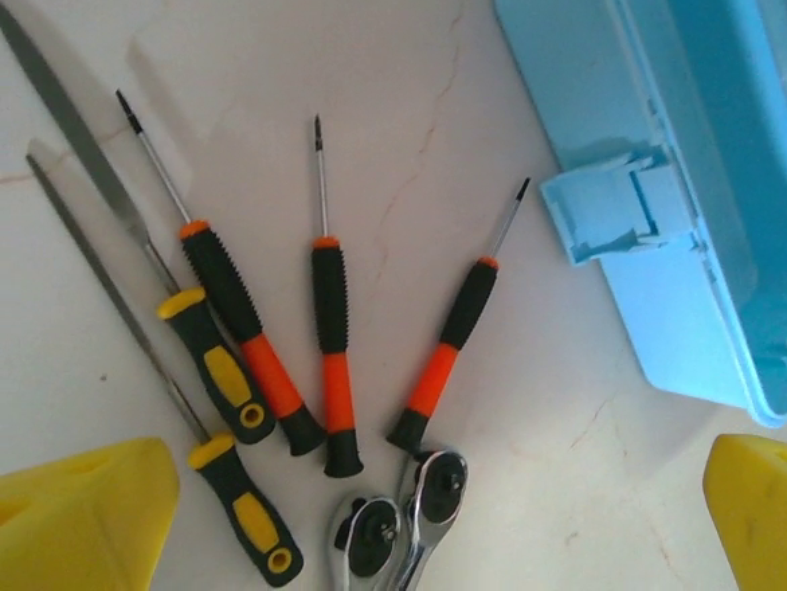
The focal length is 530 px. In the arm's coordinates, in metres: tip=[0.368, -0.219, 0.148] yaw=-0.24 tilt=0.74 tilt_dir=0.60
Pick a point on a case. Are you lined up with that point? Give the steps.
Case: at (672, 148)
Where the gripper would land, going straight down: (272, 385)
Gap right in the image ~ 0.149 m
Gap up in the image ~ 0.094 m
Image right, in the arm's axes = (cos(yaw), sin(yaw)) = (cos(-0.24), sin(-0.24)) = (0.971, -0.238)
Image up, in the arm's axes = (-sin(yaw), cos(yaw)) = (0.238, 0.971)
Move = gap right * image right + gap up * image up = 0.149 * (0.971, -0.238) + 0.094 * (0.238, 0.971) = (0.167, 0.056) m
Goal = tip + move = (0.368, -0.219) + (0.167, 0.056) = (0.535, -0.163) m
Distance to move = sqrt(0.167**2 + 0.056**2) = 0.176 m
Lined up (within 0.02 m)? 0.176 >= 0.02, so no
